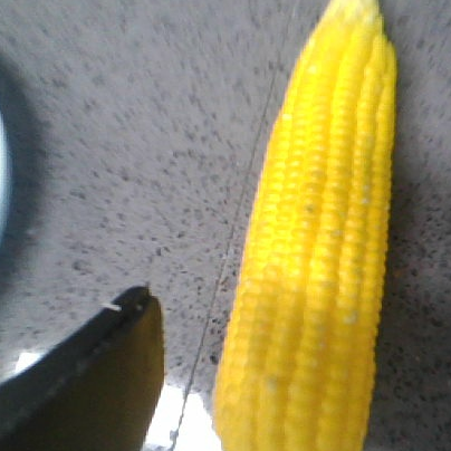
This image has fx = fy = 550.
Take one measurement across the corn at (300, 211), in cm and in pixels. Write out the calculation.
Actual span ≈ 4.6 cm
Edge pixels: (254, 205), (386, 224)
Span in pixels = √((386 − 254)² + (224 − 205)²) = 133 px
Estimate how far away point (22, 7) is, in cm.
25.7
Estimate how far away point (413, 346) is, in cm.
20.7
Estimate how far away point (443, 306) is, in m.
0.211
